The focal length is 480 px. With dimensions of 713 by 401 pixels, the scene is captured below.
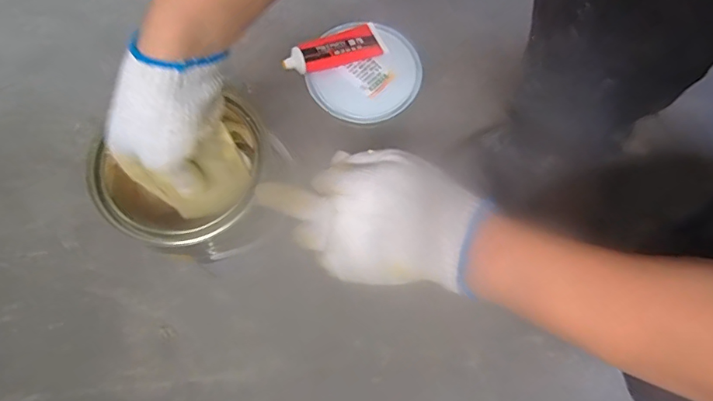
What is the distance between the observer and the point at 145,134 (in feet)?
1.14

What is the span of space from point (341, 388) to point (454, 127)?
333 millimetres

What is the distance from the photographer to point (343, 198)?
0.34 meters

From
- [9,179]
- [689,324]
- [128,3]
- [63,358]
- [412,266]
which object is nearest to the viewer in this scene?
[689,324]

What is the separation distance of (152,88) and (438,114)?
37.1 centimetres

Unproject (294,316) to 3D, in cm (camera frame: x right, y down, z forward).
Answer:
(-6.8, 13.1, 54.3)

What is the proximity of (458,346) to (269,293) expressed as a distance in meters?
0.22

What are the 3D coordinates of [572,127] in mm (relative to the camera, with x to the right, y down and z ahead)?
(194, -64, 425)

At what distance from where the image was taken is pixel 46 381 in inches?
20.55

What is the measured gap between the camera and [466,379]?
0.53 meters

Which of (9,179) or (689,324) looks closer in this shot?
(689,324)

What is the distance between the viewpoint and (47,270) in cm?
56.4

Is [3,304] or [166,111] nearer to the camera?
[166,111]

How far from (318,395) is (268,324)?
0.10 meters

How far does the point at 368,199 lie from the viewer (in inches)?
13.24

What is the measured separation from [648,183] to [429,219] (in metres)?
0.48

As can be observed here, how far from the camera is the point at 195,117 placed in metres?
0.36

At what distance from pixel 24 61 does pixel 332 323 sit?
0.53 meters

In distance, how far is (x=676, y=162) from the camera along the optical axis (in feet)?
2.13

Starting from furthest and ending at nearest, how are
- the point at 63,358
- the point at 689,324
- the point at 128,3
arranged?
the point at 128,3 → the point at 63,358 → the point at 689,324

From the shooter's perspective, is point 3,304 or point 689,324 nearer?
point 689,324

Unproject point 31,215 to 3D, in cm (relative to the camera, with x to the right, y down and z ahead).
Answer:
(-37.7, 1.9, 58.7)

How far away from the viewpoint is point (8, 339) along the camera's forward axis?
1.779ft
